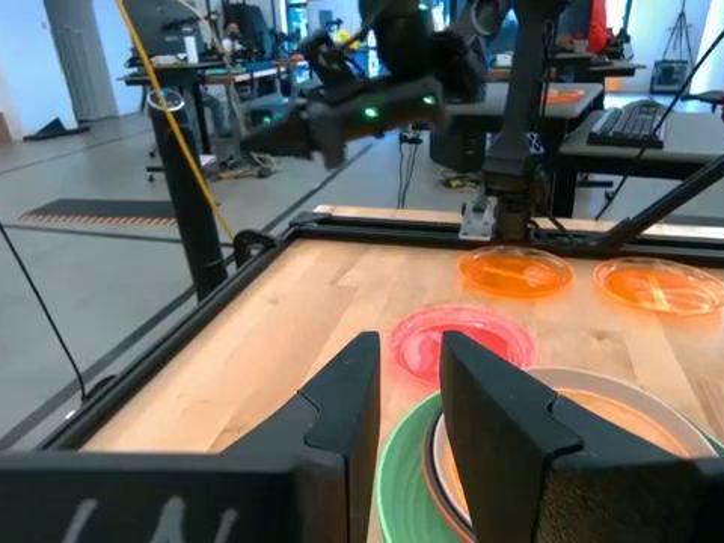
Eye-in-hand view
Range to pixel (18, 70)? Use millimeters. About 5729 millimeters.
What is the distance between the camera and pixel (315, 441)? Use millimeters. 61 millimeters, roughly.
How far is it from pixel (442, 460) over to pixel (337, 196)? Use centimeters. I'd say 357.7 centimeters.
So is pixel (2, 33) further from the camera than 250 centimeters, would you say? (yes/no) yes
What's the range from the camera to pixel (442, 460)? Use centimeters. The depth is 34.6 centimeters.
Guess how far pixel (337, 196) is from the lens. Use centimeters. It's 384.0 centimeters away.
